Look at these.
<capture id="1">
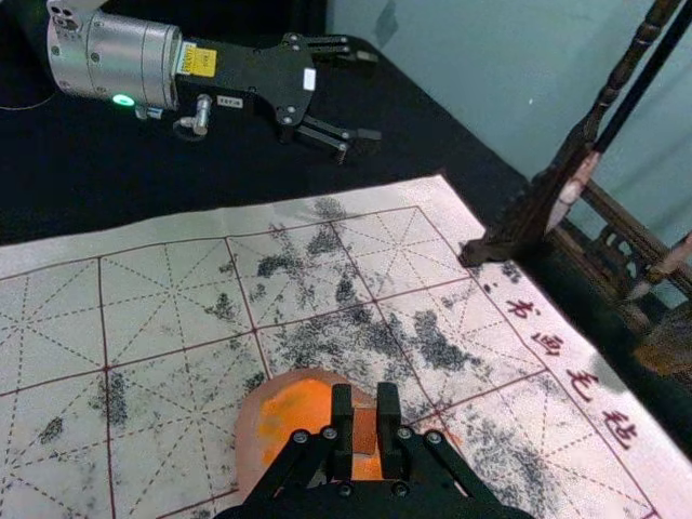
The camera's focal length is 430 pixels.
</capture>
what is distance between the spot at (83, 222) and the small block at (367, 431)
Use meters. 0.318
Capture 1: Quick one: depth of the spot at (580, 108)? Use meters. 0.426
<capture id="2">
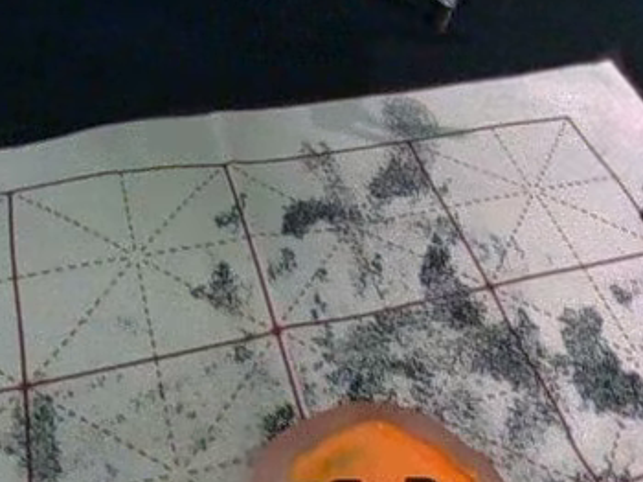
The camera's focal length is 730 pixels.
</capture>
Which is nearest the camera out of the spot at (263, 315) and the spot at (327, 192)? spot at (263, 315)
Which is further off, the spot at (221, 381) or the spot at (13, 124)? spot at (13, 124)
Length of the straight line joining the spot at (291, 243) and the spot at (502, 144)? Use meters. 0.135
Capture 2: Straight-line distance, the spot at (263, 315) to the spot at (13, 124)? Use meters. 0.167
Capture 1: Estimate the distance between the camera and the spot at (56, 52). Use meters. 0.268
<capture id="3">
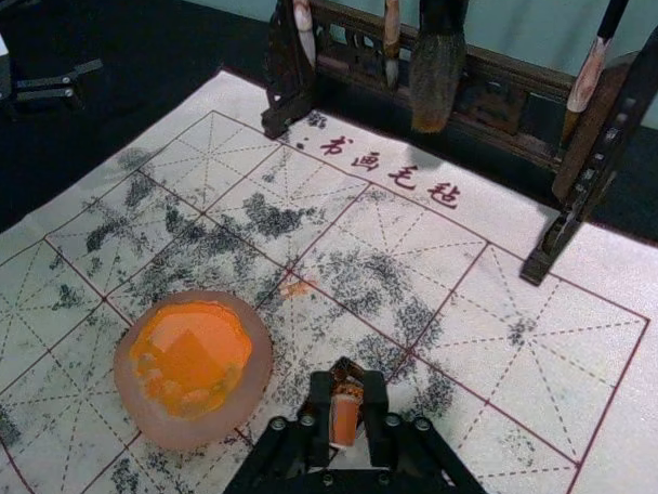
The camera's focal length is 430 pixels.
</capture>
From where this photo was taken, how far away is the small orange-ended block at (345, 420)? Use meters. 0.147
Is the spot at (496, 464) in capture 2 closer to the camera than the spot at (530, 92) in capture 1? Yes
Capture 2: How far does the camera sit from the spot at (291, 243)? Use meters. 0.328
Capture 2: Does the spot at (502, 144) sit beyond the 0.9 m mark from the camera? No
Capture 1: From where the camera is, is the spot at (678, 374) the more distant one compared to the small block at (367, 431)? Yes
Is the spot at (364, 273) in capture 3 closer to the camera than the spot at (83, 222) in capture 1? Yes
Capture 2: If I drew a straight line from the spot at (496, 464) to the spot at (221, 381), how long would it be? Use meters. 0.110
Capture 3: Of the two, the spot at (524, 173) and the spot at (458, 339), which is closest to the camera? spot at (458, 339)
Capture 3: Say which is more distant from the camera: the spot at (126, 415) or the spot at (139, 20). spot at (139, 20)
